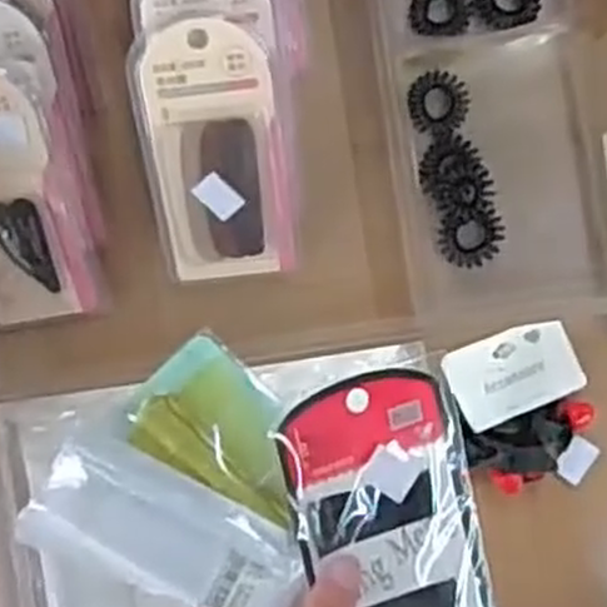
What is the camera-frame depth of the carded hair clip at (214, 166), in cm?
48.7
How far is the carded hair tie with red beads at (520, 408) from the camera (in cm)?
51.4
